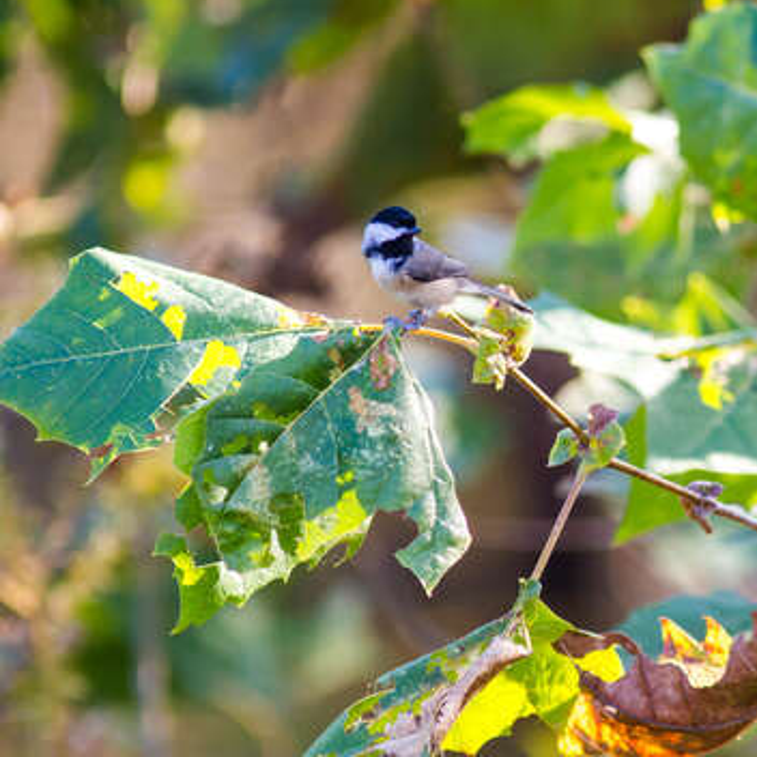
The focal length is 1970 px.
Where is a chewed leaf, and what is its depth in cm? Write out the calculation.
Position in the image: (310, 472)
Edge pixels: (162, 553), (429, 405)
Span in pixels = sqrt((429 - 162)^2 + (553 - 405)^2) = 305 px
Physical span ≈ 17.2 cm
Depth = focal length * physical span / span in pixels = 1970 * 17.2 / 305 = 111.1 cm
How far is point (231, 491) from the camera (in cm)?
109.7
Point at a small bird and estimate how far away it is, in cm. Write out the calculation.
Position in the image: (418, 267)
Edge pixels: (364, 231), (530, 312)
Span in pixels = sqrt((530 - 364)^2 + (312 - 231)^2) = 185 px
Physical span ≈ 11.8 cm
Depth = focal length * physical span / span in pixels = 1970 * 11.8 / 185 = 125.7 cm
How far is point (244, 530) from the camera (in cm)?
110.2
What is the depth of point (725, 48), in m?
1.533
